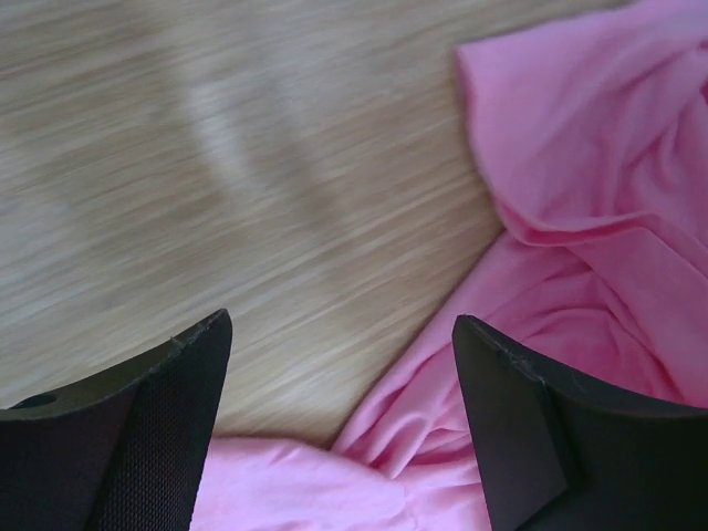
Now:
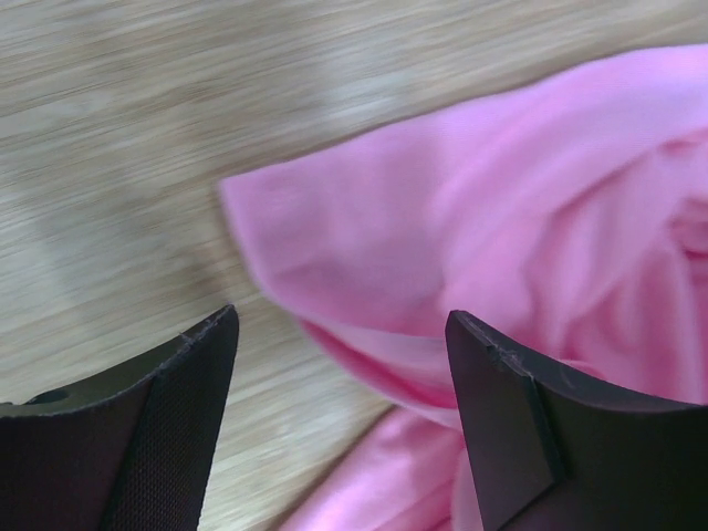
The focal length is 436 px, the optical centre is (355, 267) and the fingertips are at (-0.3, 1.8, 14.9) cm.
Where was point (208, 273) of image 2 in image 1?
[413, 105]
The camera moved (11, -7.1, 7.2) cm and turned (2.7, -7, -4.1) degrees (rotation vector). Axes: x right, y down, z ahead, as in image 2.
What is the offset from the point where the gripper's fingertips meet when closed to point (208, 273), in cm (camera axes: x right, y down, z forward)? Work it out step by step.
Same point in image 1: (413, 105)
Lens distortion: small
With the camera's turn undone = (413, 105) rotated by (-2.7, 7, 4.1) degrees = (478, 131)
Disparity in x = 478 − 208 = 270 px
Pixels from centre = 478 − 355 = 123 px
Depth = (focal length × move right − pixels from centre × move ahead) / disparity = (436 × 11 − 123 × 7.2) / 270 = (4796 − 885.6) / 270 = 3910.4 / 270 = 14.5 cm
Right of the camera = (x − centre x) × depth / focal length = (208 − 355) × 14.5 / 436 = -4.9 cm
Down from the camera = (y − centre y) × depth / focal length = (273 − 267) × 14.5 / 436 = 0.2 cm
From the fingertips = (right, down, depth) − fingertips = (-4.9, 0.2, 14.5) − (-0.3, 1.8, 14.9) = (-4.6, -1.6, -0.4) cm
Is that point where the fingertips would close? maybe
